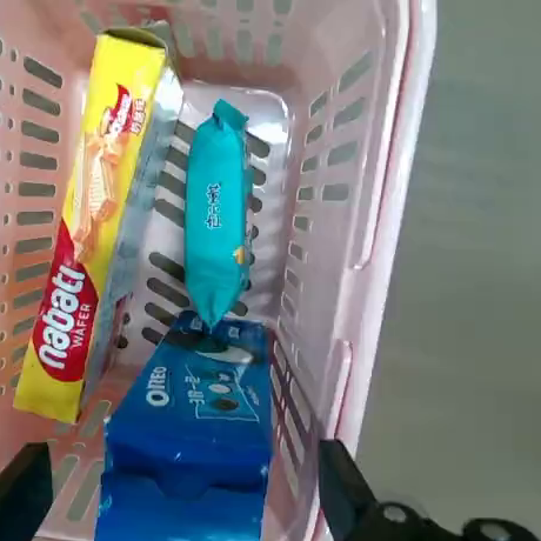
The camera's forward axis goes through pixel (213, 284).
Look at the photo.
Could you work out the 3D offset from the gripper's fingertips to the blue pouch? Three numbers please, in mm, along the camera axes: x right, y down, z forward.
(0, 10, 0)

